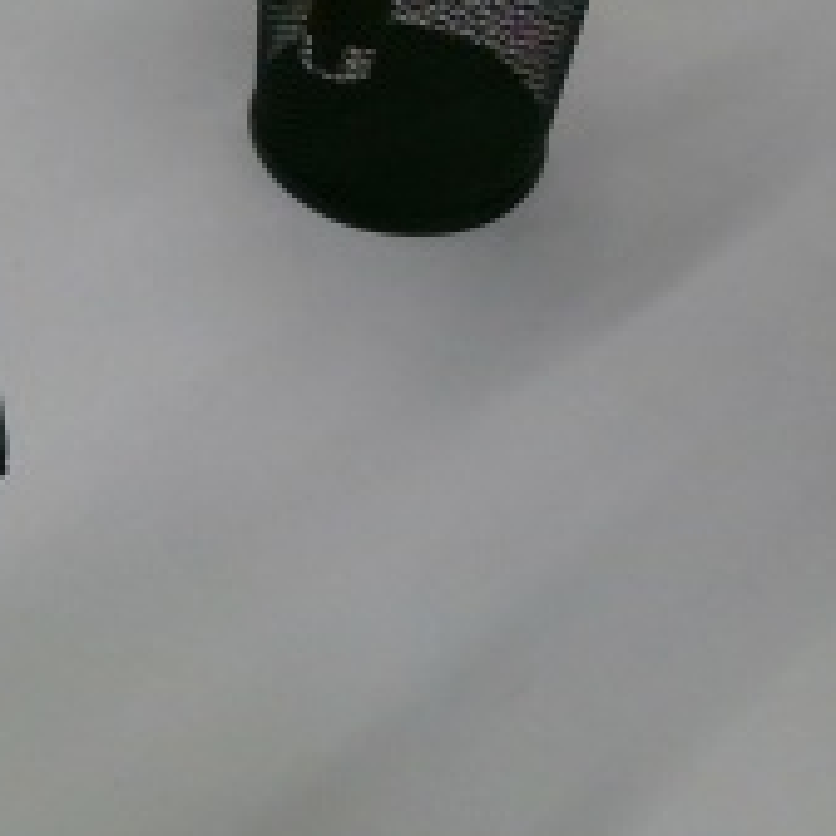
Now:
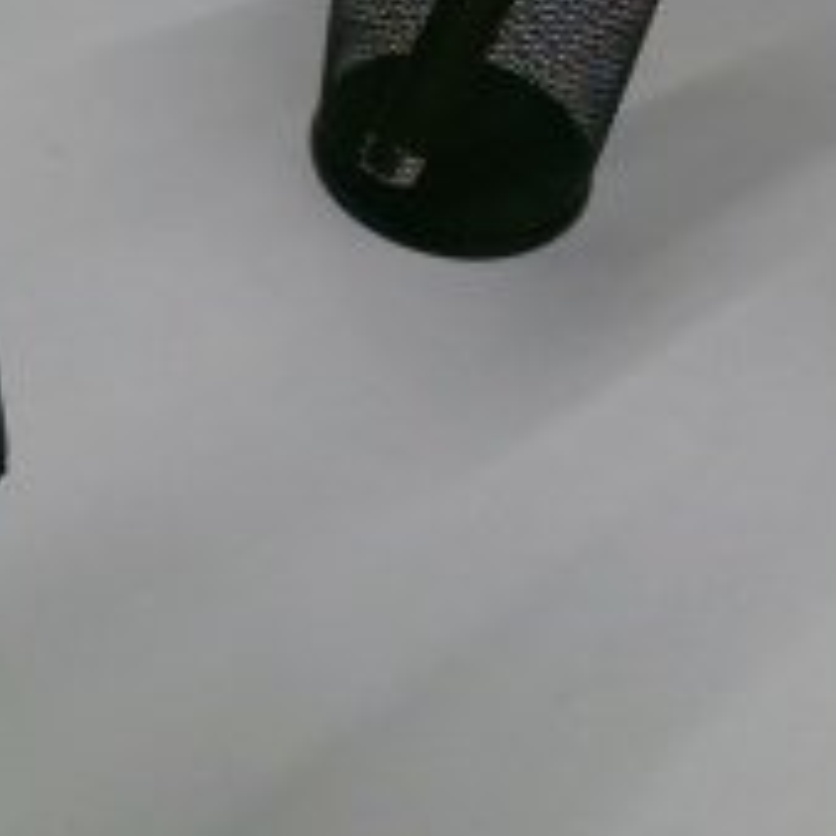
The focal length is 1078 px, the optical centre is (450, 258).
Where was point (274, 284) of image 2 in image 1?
[212, 270]
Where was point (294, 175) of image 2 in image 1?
[234, 155]
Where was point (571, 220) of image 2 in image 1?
[524, 190]
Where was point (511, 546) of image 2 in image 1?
[463, 537]
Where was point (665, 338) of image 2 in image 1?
[627, 313]
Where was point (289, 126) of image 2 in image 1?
[229, 103]
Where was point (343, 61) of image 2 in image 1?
[277, 33]
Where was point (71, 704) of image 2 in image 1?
out of view
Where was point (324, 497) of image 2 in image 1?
[263, 492]
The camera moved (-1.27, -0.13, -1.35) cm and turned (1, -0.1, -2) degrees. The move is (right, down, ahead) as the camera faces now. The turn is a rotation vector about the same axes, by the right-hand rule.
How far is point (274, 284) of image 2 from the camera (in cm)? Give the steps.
Match in image 1: (212, 270)
Lens distortion: small
Corrected for the turn = (212, 270) rotated by (-1, 0.1, 2) degrees = (213, 281)
Parallax in x = 213 - 274 = -61 px
Pixels from centre = 213 - 450 = -237 px
Depth = (focal length * move right - pixels from centre * move ahead) / parallax = (1078 * (-1.27) - (-237) * (-1.35)) / (-61) = (-1369.06 - 319.95) / (-61) = -1689.01 / (-61) = 27.7 cm
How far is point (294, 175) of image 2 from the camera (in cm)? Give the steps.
Match in image 1: (234, 155)
Lens distortion: small
Corrected for the turn = (234, 155) rotated by (-1, 0.1, 2) degrees = (240, 167)
Parallax in x = 240 - 294 = -54 px
Pixels from centre = 240 - 450 = -210 px
Depth = (focal length * move right - pixels from centre * move ahead) / parallax = (1078 * (-1.27) - (-210) * (-1.35)) / (-54) = (-1369.06 - 283.5) / (-54) = -1652.56 / (-54) = 30.6 cm
